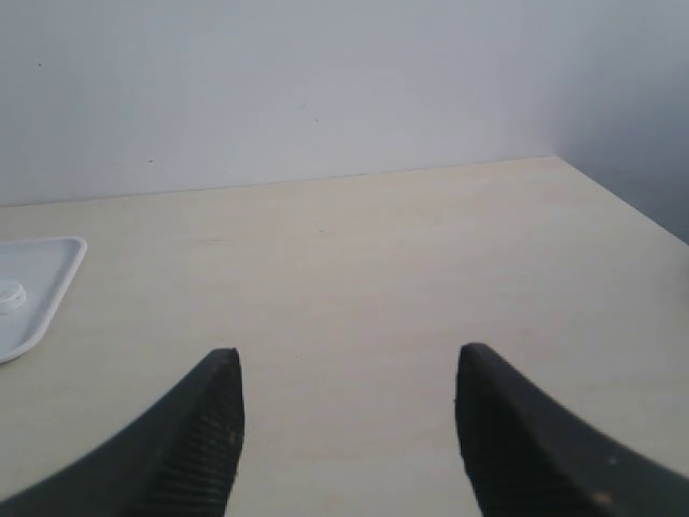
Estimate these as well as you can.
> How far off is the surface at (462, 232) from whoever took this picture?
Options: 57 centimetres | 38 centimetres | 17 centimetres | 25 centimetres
57 centimetres
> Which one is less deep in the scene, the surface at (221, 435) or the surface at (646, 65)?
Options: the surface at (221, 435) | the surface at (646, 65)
the surface at (221, 435)
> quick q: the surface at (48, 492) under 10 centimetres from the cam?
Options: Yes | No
Yes
